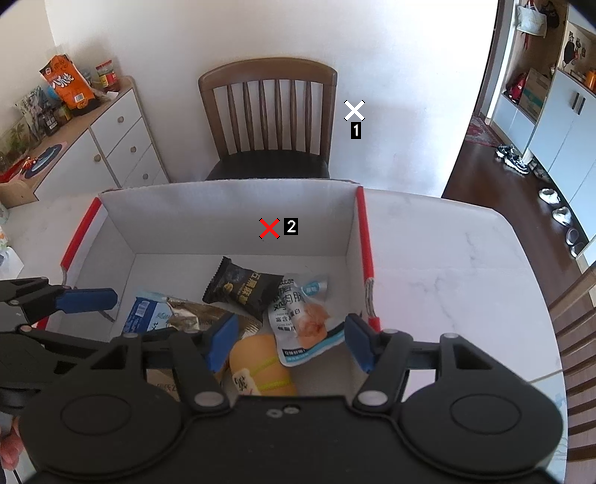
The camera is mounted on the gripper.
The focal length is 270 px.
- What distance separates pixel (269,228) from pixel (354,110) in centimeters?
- 82.9 centimetres.
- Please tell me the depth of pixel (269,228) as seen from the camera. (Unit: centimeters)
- 28.8 centimetres.
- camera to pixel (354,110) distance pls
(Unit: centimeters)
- 90.1 centimetres.
